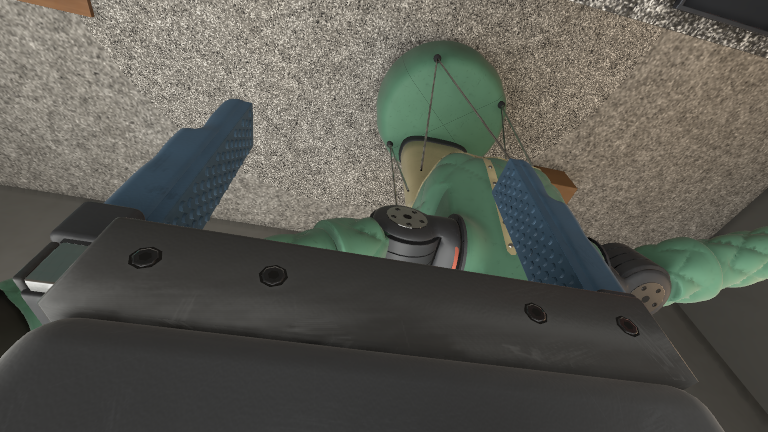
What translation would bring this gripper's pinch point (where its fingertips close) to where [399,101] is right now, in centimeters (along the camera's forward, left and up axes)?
(114.1, -5.9, 40.6)

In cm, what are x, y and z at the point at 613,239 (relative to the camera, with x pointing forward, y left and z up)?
(207.2, -139.9, -14.3)

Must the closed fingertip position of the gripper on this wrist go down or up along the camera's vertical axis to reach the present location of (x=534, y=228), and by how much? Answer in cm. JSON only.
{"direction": "down", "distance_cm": 3.3}

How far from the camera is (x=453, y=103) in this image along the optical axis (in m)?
1.30

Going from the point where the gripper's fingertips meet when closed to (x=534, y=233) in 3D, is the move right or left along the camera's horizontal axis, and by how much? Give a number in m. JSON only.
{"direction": "right", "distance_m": 0.054}

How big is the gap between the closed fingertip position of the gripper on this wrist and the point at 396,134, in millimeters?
1263

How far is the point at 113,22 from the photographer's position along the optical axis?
1.30 m

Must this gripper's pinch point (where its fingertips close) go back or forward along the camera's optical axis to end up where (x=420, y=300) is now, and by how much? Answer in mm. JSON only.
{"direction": "back", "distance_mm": 87}

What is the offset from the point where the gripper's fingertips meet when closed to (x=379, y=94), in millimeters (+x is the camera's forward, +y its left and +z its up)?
(1224, 18, 463)

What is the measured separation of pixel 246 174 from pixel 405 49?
0.99m

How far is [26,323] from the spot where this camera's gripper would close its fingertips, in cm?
39.4

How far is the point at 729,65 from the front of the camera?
4.701 ft

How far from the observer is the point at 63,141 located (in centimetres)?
161.5

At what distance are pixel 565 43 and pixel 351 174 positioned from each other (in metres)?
1.09

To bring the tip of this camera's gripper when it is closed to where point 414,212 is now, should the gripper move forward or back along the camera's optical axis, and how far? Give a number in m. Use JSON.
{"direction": "forward", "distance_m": 0.482}

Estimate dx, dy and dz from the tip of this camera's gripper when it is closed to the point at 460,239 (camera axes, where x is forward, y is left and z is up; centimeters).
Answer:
(44.9, -13.5, -7.0)

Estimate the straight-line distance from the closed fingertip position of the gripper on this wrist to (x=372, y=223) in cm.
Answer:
41.3

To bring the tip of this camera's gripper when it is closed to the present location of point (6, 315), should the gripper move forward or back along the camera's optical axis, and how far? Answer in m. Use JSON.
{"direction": "forward", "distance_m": 0.152}

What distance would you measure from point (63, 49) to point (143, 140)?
1.390ft

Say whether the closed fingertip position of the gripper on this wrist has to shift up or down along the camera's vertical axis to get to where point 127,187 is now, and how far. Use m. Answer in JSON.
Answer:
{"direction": "down", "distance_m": 0.021}
